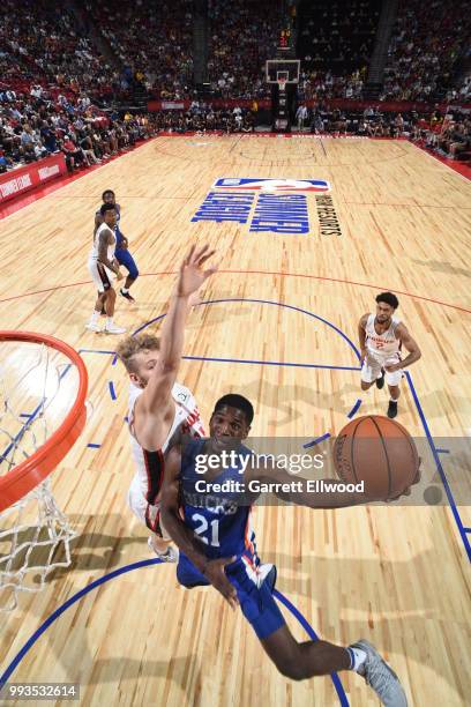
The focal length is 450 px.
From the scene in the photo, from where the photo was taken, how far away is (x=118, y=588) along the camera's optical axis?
9.60 ft

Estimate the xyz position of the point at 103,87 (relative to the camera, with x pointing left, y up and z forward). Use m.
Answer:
(7.06, 14.21, 23.78)

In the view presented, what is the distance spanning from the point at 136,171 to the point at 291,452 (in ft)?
42.8

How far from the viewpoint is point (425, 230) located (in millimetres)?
9289

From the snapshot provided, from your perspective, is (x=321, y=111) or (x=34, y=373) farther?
(x=321, y=111)

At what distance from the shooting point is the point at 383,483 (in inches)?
109

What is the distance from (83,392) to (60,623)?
1.43 meters

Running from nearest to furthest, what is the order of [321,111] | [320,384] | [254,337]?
[320,384]
[254,337]
[321,111]

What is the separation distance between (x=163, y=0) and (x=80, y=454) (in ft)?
108

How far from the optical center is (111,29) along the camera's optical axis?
27.4 meters

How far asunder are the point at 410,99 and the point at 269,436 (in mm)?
24719

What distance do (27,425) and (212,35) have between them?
29971 millimetres

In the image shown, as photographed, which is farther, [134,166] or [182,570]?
[134,166]

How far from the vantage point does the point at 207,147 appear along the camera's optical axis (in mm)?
18344

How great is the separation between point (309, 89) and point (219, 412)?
1036 inches

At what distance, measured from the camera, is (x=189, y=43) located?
26562 mm

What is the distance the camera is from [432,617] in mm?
2801

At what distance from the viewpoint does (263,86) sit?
973 inches

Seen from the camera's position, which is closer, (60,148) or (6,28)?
(60,148)

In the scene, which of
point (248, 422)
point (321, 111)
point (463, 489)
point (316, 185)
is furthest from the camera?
point (321, 111)

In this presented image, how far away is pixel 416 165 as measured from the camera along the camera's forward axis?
15.0 meters

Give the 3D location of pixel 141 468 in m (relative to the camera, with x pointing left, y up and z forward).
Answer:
(0.53, -0.65, 2.53)

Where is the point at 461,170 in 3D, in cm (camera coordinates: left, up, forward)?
(-733, 594, 1447)
